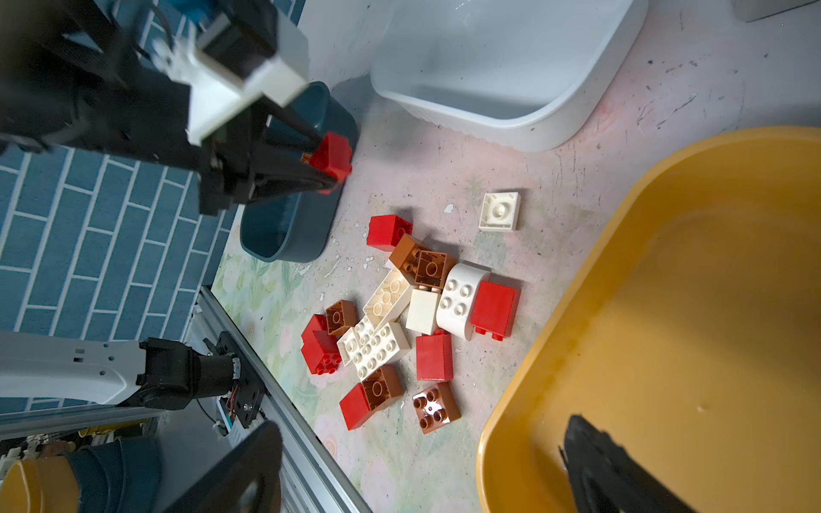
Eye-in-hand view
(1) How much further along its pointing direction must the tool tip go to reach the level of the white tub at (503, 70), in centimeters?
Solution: Roughly 28.8 cm.
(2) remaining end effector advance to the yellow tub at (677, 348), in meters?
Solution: About 0.078 m along the axis.
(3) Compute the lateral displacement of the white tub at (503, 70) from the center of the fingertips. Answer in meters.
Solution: That's 0.092 m to the right.
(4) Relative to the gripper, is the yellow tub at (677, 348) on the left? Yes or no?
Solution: no
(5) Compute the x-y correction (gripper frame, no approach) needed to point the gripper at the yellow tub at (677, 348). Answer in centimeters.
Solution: It's 16.5 cm to the right and 3.6 cm down in the gripper's frame.
